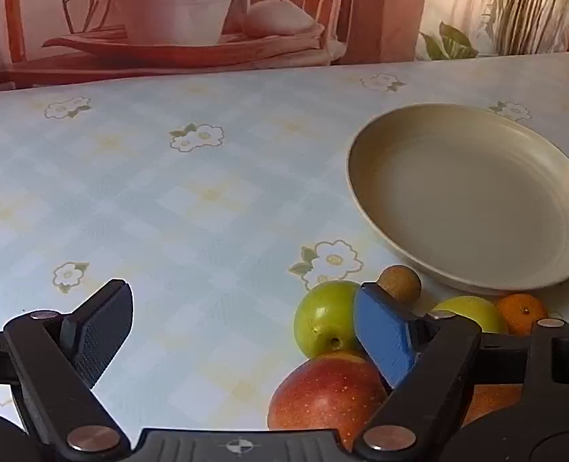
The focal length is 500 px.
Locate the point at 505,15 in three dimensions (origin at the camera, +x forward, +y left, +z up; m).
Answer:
(0.646, -0.334, 0.307)

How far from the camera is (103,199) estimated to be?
14.21 inches

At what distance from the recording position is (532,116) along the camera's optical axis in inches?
18.53

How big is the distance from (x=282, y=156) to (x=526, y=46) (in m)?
0.526

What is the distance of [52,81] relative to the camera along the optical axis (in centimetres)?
56.7

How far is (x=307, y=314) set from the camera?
262 millimetres

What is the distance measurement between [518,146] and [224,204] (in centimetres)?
25.2

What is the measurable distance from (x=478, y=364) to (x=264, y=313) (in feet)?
0.701

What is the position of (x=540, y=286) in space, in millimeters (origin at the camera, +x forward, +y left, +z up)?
(295, -165, -39)

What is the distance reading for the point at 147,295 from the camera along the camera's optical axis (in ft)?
1.005

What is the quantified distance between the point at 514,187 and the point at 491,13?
1.304 ft

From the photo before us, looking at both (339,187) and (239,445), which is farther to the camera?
(339,187)

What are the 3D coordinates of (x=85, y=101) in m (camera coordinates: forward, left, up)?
(0.449, 0.191, 0.122)

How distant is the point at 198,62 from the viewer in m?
0.589

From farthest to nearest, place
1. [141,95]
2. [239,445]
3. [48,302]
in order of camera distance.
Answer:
[141,95] > [48,302] > [239,445]

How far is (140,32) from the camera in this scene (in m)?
0.548

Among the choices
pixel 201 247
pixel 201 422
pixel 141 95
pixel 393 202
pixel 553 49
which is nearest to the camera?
pixel 201 422

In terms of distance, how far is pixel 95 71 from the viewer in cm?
57.3

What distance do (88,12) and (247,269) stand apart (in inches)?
15.41

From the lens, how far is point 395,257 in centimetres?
33.8

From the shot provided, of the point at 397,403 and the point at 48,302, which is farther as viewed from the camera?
the point at 48,302

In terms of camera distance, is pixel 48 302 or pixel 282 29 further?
pixel 282 29

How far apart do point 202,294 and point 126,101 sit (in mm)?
235
